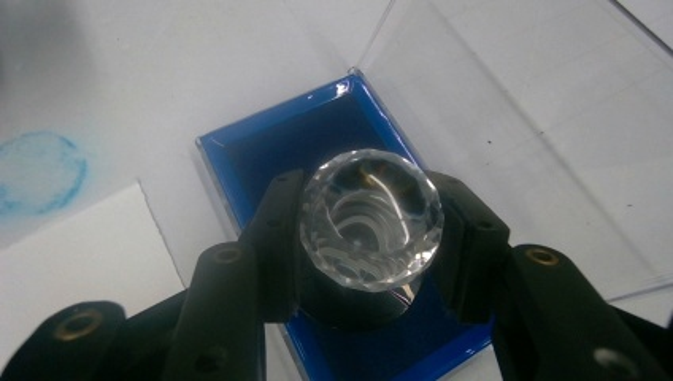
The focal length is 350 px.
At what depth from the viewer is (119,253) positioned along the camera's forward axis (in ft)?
0.49

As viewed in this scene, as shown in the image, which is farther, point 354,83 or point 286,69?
point 286,69

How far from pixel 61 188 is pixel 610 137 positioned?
0.914ft

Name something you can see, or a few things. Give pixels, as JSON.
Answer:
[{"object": "faceted clear stamp", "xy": [369, 218]}]

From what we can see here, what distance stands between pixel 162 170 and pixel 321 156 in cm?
7.8

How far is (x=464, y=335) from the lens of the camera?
0.13 m

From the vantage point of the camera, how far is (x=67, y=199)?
15.9cm

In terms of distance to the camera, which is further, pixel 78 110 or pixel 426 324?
pixel 78 110

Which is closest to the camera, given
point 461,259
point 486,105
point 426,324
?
point 461,259

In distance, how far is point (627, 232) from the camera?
0.16m

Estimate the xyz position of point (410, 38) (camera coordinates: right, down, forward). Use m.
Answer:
(0.044, -0.089, 0.203)

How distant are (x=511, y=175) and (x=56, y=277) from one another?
0.701 ft

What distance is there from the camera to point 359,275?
0.265ft

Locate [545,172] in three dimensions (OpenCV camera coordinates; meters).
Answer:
(0.106, -0.009, 0.174)

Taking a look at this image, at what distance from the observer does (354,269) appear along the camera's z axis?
0.266 ft

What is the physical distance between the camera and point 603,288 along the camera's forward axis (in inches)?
6.04

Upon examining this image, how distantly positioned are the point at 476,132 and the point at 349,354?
126 millimetres

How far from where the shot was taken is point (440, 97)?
188 millimetres
